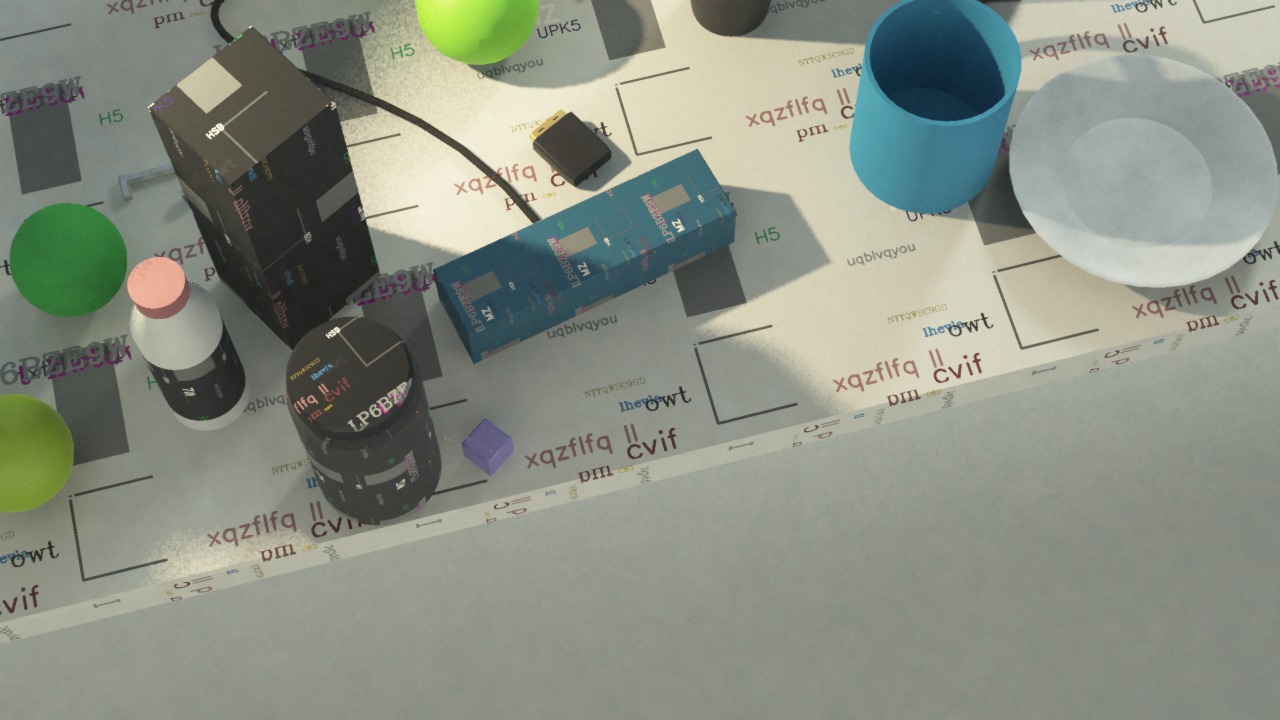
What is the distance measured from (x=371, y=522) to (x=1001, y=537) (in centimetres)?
80.1

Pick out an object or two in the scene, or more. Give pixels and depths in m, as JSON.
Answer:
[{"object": "jar", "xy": [364, 420], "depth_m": 1.082}, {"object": "plug", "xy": [569, 147], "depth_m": 1.293}]

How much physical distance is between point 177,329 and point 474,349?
7.17 inches

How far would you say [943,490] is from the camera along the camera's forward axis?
1862mm

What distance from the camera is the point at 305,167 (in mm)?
1113

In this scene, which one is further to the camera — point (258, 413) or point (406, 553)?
point (406, 553)

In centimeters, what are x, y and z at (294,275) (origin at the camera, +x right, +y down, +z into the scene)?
(-19.3, -4.7, 118.7)

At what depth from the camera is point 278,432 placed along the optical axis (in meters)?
1.23

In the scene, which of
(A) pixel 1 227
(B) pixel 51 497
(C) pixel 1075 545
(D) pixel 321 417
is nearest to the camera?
(D) pixel 321 417

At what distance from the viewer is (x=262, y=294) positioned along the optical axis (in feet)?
3.94

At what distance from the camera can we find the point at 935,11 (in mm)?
1241

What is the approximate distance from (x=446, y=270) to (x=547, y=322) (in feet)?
0.22

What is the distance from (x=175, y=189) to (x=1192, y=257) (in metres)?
0.61

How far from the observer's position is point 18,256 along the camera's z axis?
1214mm

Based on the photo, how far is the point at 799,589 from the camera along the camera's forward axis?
1.82 m

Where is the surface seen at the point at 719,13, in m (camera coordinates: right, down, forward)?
(0.049, -0.214, 1.311)

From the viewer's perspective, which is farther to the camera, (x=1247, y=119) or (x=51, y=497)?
(x=1247, y=119)

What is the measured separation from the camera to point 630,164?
130.1 centimetres
